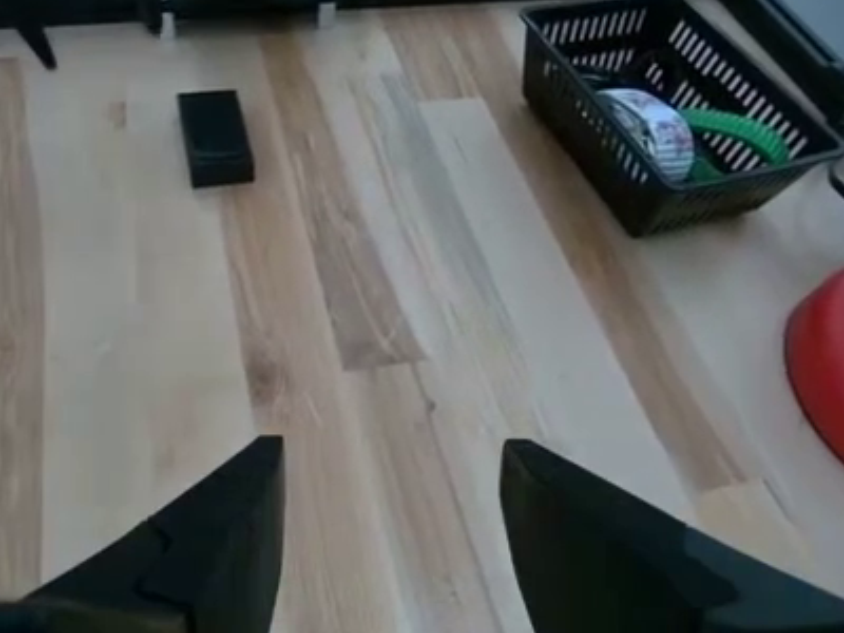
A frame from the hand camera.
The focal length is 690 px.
**Listing them left to right as the camera sees them, which should I name first, the small black block located at (216, 133) or the silvery tape roll?**
the small black block

**Splitting the photo into two halves along a vertical line through the gripper, is the green cylinder located at (739, 133) missing from the right or left part?**
left

**If a crop box centered on the silvery tape roll were slid until it was centered on the small black block located at (216, 133), would it slide left or right?**
left

**If this image is rotated 90 degrees counterclockwise, would the green cylinder located at (739, 133) end up above or below the gripper?**
above

